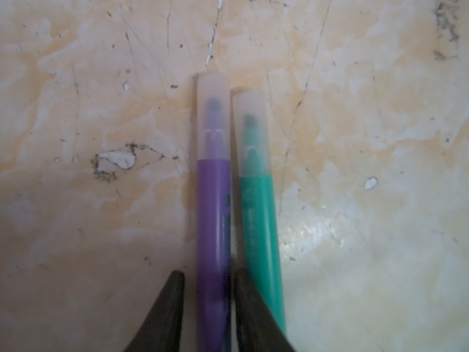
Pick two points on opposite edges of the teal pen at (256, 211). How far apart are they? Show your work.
Real span ≈ 1.4 cm
Edges: (242, 213), (274, 210)
Span in the image = √((274 - 242)² + (213 - 210)²) = 32 px
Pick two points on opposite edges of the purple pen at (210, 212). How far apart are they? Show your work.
Real span ≈ 1.4 cm
Edges: (197, 212), (229, 212)
Span in the image = 229 - 197 = 32 px
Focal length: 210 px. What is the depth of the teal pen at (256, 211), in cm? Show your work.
Depth = focal length × real span / span in the image = 210 × 1.4 / 32 = 9.2 cm
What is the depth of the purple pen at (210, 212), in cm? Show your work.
Depth = focal length × real span / span in the image = 210 × 1.4 / 32 = 9.2 cm
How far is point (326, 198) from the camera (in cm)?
10.4
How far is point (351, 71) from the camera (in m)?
0.108
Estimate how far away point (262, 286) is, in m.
0.089
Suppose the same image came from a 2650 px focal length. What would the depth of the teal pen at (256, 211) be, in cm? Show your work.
Depth = focal length × real span / span in the image = 2650 × 1.4 / 32 = 115.9 cm
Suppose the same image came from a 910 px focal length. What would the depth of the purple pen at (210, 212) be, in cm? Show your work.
Depth = focal length × real span / span in the image = 910 × 1.4 / 32 = 39.8 cm
